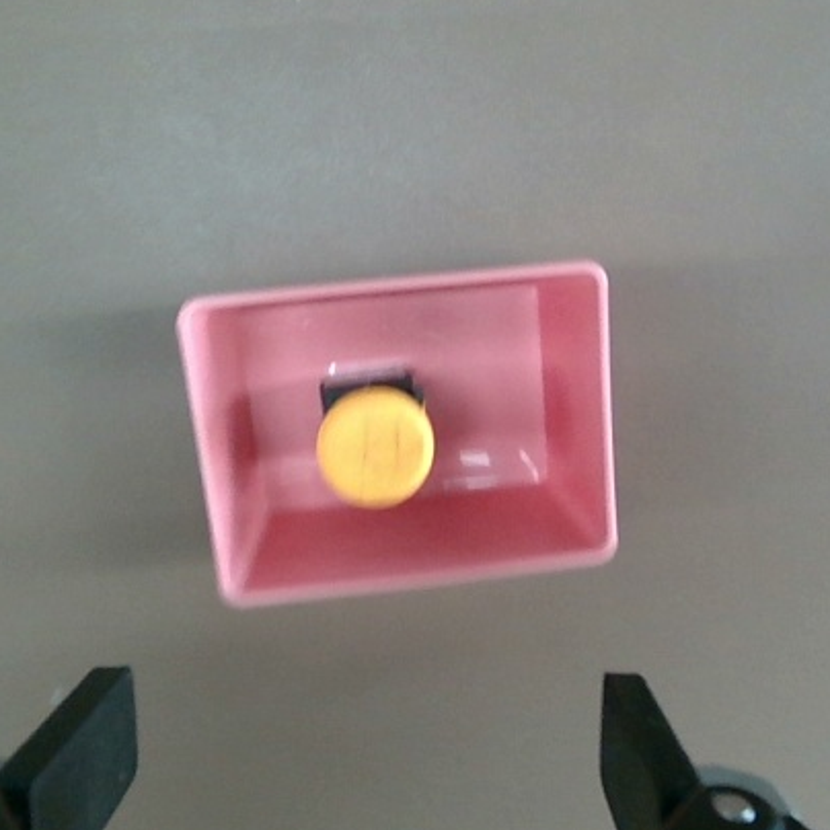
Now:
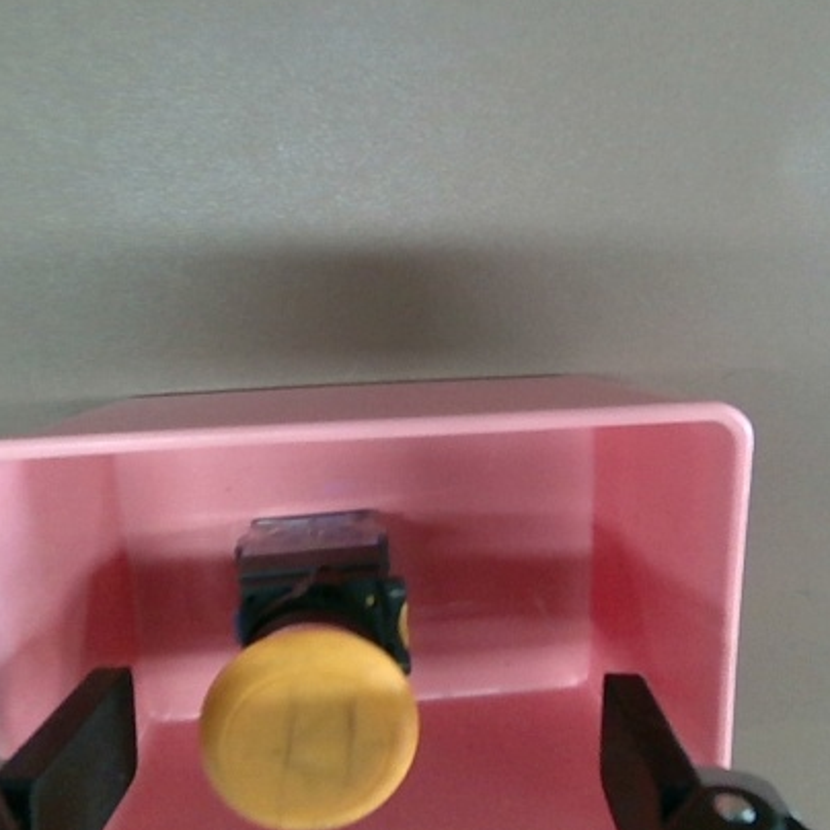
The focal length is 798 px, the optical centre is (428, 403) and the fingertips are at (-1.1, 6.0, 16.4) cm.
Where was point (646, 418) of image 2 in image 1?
[548, 272]
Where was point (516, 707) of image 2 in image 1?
[500, 492]
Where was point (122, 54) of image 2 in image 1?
[237, 90]
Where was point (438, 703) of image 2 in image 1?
[450, 492]
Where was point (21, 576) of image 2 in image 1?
[212, 382]
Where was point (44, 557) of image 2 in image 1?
[217, 379]
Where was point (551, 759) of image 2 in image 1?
[519, 508]
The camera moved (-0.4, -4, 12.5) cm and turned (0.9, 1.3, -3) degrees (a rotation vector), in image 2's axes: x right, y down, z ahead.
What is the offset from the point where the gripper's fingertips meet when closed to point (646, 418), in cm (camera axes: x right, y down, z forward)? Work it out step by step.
Same point in image 1: (548, 272)
Lens distortion: small
Corrected for the turn = (548, 272) rotated by (-0.9, -1.3, 3) degrees = (536, 291)
Parallax in y = 291 − 418 = -127 px
Pixels from centre = 291 − 403 = -112 px
Depth = (focal length × move down − pixels from centre × move ahead) ÷ parallax = (798 × (-4) − (-112) × 12.5) ÷ (-127) = (-3192 − (-1400)) ÷ (-127) = -1792 ÷ (-127) = 14.1 cm
Right of the camera = (x − centre x) × depth ÷ focal length = (646 − 428) × 14.1 ÷ 798 = 3.9 cm
Down from the camera = (y − centre y) × depth ÷ focal length = (418 − 403) × 14.1 ÷ 798 = 0.3 cm
Offset = (right, down, depth) − fingertips = (3.9, 0.3, 14.1) − (-1.1, 6.0, 16.4) = (5.0, -5.7, -2.3) cm
If I closed now, would that point be between the fingertips? no
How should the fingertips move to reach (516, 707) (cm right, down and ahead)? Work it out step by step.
Same point in image 1: (500, 492)
Lens distortion: small
Corrected for the turn = (500, 492) rotated by (-0.9, -1.3, 3) degrees = (477, 508)
Parallax in y = 508 − 707 = -199 px
Pixels from centre = 508 − 403 = 105 px
Depth = (focal length × move down − pixels from centre × move ahead) ÷ parallax = (798 × (-4) − 105 × 12.5) ÷ (-199) = (-3192 − 1312.5) ÷ (-199) = -4504.5 ÷ (-199) = 22.6 cm
Right of the camera = (x − centre x) × depth ÷ focal length = (516 − 428) × 22.6 ÷ 798 = 2.5 cm
Down from the camera = (y − centre y) × depth ÷ focal length = (707 − 403) × 22.6 ÷ 798 = 8.6 cm
Offset = (right, down, depth) − fingertips = (2.5, 8.6, 22.6) − (-1.1, 6.0, 16.4) = (3.6, 2.6, 6.2) cm
If I closed now, would that point be between the fingertips? no
